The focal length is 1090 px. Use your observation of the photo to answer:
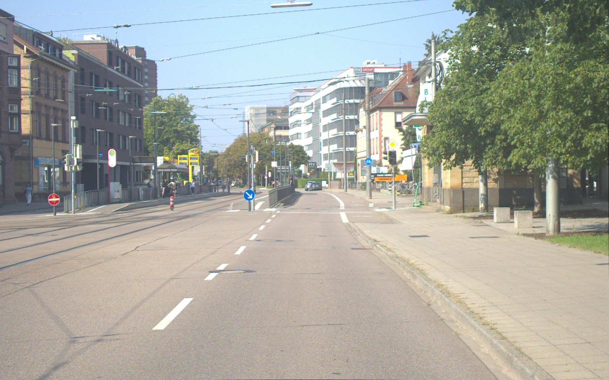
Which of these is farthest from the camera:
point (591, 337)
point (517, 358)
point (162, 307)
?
point (162, 307)

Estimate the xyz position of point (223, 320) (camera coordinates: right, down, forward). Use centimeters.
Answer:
(-85, 145, 1171)

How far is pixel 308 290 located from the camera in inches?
589

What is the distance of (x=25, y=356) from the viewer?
956 cm

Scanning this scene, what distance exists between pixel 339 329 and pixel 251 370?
2616 mm

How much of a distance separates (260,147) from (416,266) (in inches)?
1562

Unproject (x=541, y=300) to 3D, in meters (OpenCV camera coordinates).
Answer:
(2.76, 1.32, 12.56)

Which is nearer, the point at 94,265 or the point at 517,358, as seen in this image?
the point at 517,358

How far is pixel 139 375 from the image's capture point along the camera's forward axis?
27.5 feet

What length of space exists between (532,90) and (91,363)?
780 inches

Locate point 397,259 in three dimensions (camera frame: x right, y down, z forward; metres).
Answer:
(1.88, 1.44, 21.54)

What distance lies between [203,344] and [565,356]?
3.28 m

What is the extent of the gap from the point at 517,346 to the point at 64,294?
25.0 feet

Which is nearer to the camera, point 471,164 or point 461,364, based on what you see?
point 461,364

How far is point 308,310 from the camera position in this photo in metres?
12.7

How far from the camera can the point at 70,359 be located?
930 centimetres

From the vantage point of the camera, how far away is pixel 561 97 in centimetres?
2599

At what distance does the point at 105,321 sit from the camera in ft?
38.9

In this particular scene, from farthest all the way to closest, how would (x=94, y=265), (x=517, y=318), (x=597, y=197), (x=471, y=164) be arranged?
(x=597, y=197) > (x=471, y=164) > (x=94, y=265) > (x=517, y=318)

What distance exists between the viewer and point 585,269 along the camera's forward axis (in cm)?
1608

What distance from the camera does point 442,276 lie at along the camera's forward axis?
16.0m

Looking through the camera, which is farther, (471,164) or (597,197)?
(597,197)

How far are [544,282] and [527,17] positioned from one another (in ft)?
12.4
